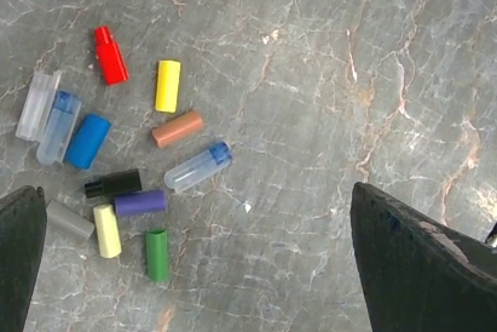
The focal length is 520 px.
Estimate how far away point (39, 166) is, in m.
0.31
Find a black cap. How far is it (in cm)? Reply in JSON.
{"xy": [117, 183], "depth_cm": 31.1}
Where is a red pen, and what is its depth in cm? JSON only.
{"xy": [107, 49], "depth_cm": 30.2}
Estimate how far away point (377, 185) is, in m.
0.35
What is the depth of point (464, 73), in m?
0.35
